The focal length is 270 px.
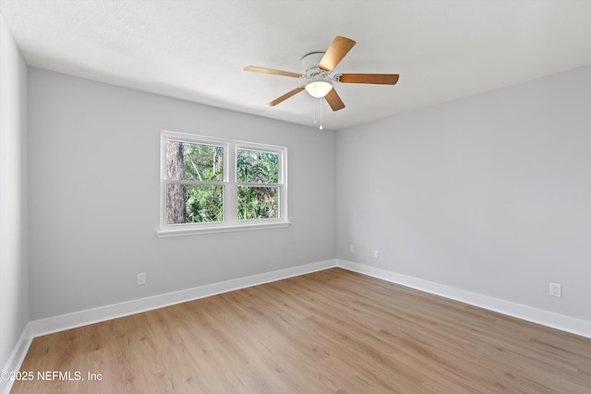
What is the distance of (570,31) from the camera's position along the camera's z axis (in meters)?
1.95

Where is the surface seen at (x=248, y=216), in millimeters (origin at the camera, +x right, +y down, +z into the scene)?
(-697, 290, 3986)

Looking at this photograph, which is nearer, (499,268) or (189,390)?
(189,390)

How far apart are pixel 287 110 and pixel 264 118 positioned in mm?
515

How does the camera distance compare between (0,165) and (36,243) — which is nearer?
(0,165)

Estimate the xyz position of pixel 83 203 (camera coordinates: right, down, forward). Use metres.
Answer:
(-2.13, 0.06, 2.68)

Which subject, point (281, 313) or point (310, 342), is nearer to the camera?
point (310, 342)

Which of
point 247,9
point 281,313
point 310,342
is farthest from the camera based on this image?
point 281,313

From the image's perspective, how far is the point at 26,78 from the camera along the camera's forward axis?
2.39m

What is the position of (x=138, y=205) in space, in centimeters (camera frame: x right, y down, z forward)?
(-176, 9, 298)

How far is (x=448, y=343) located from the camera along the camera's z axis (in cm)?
232

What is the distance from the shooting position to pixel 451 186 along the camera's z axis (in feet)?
11.1

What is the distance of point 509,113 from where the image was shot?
2.91m

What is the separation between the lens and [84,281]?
2.67 metres

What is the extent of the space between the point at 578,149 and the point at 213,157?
3961 mm

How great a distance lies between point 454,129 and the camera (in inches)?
132

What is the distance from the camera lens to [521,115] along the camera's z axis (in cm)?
283

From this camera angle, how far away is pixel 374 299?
131 inches

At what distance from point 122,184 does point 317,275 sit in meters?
3.02

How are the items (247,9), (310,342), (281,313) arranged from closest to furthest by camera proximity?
(247,9), (310,342), (281,313)

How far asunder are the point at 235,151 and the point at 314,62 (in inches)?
75.7

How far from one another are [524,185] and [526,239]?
564mm

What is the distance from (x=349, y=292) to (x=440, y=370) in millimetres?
1625
